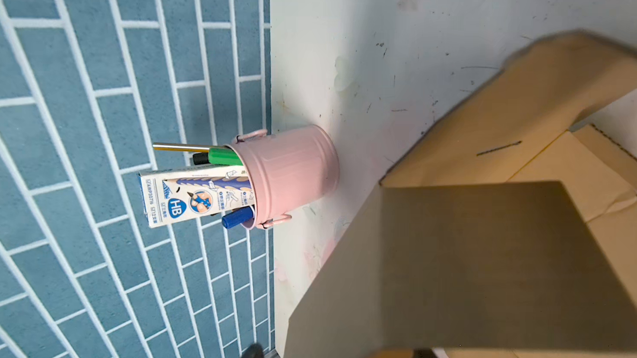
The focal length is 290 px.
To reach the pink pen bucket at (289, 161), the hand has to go left.
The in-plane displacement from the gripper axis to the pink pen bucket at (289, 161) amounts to 0.04 m left and 0.03 m down.
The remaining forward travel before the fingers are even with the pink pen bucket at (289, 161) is 0.24 m.
